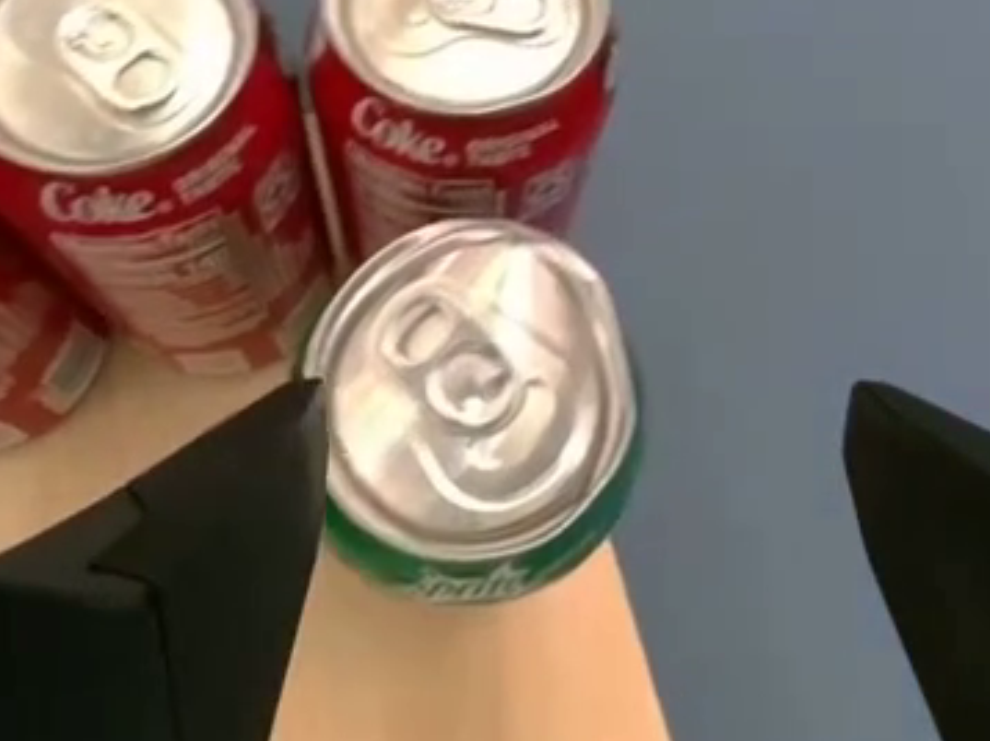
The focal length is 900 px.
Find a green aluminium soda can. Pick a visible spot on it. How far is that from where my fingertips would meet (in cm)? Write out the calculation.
Where the fingertips would meet: at (605, 425), depth: about 10.9 cm
Green aluminium soda can: at (463, 352), depth: about 14.2 cm
Ahead = object depth - fingertip depth = 14.2 - 10.9 = 3.3 cm
Right of the fingertips: about -1.9 cm
Down from the fingertips: about -0.6 cm
Total distance = sqrt(ahead^2 + right^2 + down^2) = sqrt(3.3^2 + (-1.9)^2 + (-0.6)^2) = 3.9 cm
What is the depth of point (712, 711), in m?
0.286
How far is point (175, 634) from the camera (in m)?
0.066
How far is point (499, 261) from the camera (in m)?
0.149
